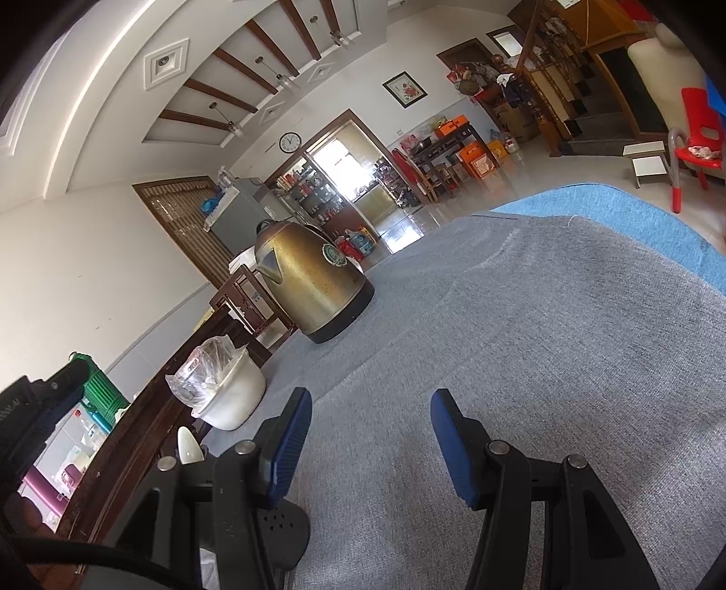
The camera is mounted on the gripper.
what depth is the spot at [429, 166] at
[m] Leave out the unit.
3.359
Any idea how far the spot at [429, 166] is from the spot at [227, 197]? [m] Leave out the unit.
2.616
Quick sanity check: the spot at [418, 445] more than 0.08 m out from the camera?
Yes
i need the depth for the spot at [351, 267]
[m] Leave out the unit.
0.472
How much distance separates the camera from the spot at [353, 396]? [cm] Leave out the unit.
27.3
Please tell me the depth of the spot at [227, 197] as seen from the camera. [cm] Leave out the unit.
247.0
